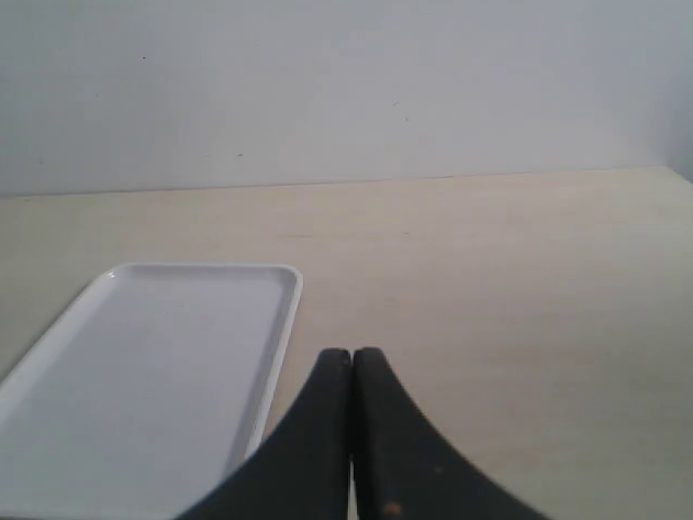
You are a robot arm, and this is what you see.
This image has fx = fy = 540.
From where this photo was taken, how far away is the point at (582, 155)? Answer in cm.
Roughly 67.7cm from the viewpoint.
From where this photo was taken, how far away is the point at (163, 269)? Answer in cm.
51.7cm from the camera.
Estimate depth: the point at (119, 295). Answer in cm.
Roughly 49.1cm.
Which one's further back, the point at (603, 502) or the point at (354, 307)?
The point at (354, 307), by depth.
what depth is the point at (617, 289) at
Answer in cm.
Roughly 47.6cm from the viewpoint.
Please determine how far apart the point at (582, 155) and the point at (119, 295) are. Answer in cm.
Somewhere around 55.7cm.
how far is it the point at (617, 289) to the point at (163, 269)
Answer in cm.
Around 41.2cm, point to point.
